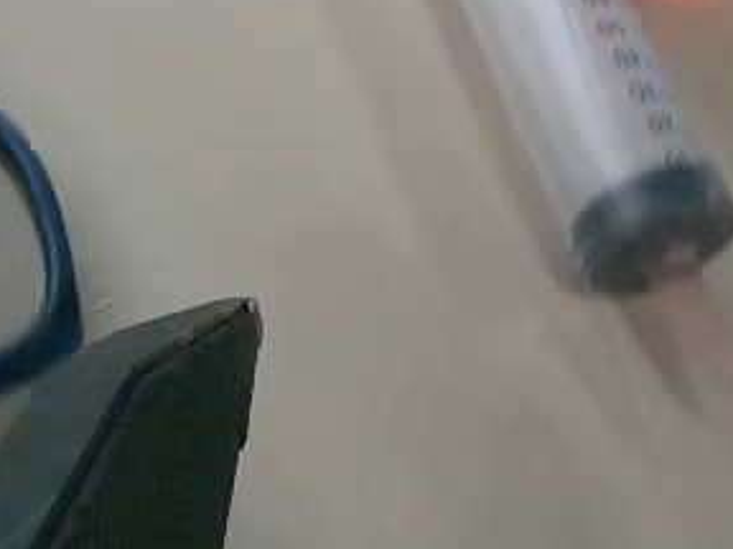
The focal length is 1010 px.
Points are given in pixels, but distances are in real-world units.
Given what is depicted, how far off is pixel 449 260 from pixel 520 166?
33 mm

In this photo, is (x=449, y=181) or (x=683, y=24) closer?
(x=449, y=181)

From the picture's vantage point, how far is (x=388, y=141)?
21.6cm

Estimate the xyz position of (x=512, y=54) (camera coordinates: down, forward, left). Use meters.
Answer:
(-0.049, 0.223, -0.033)

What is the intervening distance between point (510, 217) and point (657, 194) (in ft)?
0.104

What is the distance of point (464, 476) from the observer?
17.2 cm

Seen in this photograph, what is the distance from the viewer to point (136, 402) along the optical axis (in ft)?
0.250

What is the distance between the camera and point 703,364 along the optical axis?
0.195m

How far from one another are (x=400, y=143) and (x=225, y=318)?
0.126 m

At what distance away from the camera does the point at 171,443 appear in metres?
0.080

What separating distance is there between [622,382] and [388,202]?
0.059 meters

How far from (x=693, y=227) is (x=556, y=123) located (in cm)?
3.7

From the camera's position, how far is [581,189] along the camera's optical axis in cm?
20.3

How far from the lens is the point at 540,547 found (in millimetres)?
167

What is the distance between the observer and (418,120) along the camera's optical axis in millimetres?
222

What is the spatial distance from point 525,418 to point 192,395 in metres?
0.107

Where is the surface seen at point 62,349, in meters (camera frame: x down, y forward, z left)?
(0.012, 0.169, 0.048)

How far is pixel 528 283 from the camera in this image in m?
0.200

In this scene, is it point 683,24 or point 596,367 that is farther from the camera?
point 683,24

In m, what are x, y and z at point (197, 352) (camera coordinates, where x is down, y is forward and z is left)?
(0.006, 0.087, 0.014)
